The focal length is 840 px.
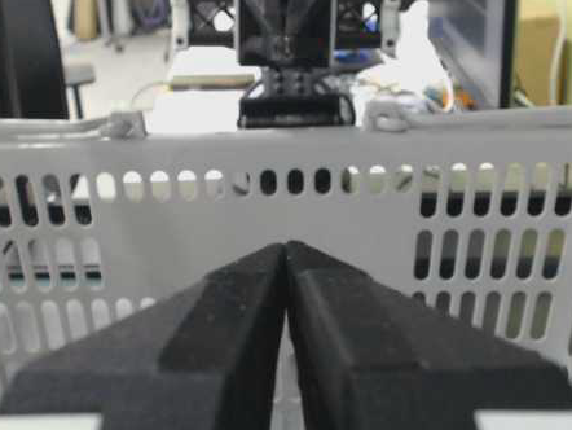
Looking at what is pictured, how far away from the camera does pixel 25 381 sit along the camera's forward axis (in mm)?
86

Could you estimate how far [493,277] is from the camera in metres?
0.43

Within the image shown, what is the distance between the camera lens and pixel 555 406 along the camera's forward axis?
81 mm

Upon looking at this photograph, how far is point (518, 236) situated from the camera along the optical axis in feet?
1.40

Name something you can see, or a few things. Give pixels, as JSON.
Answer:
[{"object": "basket", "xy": [251, 216]}]

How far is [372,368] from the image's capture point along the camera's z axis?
90 millimetres

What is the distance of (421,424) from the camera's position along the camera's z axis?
0.264 ft

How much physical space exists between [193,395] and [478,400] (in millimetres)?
28

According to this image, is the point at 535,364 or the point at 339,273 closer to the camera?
the point at 535,364

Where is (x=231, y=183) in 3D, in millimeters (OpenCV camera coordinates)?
(-27, -15, 410)

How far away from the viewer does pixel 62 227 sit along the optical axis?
0.42 m

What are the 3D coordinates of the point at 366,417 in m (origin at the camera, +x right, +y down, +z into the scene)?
(0.008, 0.020, 0.084)

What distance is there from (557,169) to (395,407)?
1.157 ft

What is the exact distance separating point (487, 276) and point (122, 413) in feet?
1.24

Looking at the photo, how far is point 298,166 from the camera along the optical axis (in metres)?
0.41

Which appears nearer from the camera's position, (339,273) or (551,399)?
(551,399)

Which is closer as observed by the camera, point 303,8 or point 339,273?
point 339,273

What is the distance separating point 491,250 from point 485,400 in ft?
1.17
